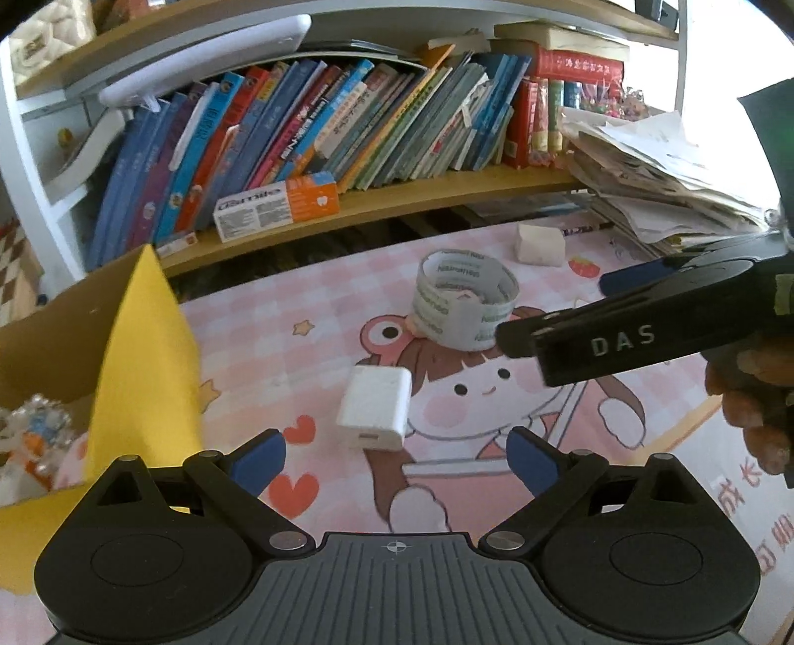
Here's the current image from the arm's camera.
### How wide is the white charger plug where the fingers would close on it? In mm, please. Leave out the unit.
44

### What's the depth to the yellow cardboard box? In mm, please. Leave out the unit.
188

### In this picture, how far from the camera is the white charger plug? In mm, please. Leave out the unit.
229

